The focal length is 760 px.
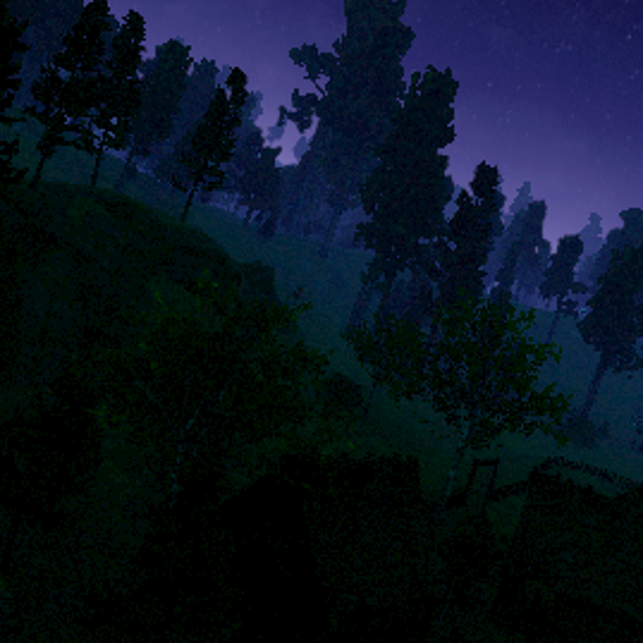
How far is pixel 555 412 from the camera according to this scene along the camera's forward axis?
156ft

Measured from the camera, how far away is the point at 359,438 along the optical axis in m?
69.7

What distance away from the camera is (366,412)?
7523cm

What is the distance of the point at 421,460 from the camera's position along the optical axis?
229 ft

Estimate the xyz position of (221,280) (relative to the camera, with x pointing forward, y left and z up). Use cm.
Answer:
(7509, 908, 391)

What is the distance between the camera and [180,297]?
72.2 meters

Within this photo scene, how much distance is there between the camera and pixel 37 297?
56948 mm

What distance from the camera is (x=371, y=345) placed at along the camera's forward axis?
244 feet

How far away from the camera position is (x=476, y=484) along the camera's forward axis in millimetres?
68452

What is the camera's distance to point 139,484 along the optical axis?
48.9 m
